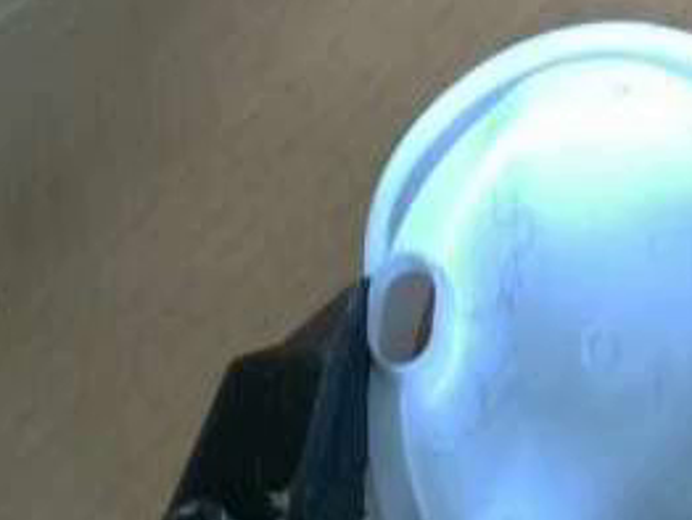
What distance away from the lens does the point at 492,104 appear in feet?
0.491

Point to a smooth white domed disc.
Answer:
(603, 465)

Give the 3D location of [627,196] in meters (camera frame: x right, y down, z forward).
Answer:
(0.046, -0.008, 0.137)

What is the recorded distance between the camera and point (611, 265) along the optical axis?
0.135 m

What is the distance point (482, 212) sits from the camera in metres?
0.146

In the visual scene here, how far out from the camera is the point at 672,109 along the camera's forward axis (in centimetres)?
13.8

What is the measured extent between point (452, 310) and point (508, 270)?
11 mm

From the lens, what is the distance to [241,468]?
0.337 ft

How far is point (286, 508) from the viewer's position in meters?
0.097

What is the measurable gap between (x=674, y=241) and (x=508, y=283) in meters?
0.028

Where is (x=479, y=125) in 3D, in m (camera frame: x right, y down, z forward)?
(0.023, -0.018, 0.150)

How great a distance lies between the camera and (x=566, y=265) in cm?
13.8

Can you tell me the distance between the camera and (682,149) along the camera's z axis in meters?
0.135
